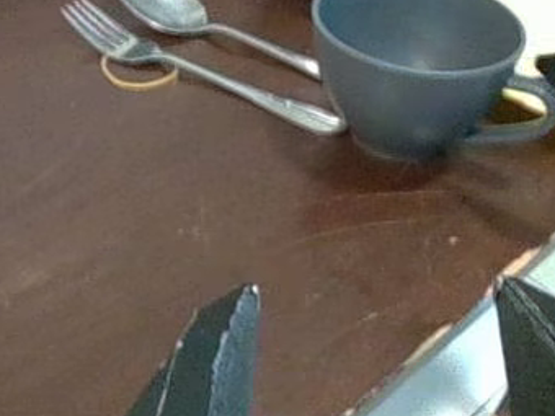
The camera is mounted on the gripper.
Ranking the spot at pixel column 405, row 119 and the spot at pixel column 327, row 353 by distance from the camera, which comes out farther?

The spot at pixel column 405, row 119.

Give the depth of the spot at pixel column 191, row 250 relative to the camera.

280 mm.

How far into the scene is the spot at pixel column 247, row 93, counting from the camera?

365 mm.

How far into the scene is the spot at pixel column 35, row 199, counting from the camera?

296 mm.

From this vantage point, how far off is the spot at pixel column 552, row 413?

83 mm.

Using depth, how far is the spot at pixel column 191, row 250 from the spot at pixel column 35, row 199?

75 mm.

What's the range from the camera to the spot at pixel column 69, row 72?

370 mm.

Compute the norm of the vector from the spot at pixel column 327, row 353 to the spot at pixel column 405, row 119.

115 mm.

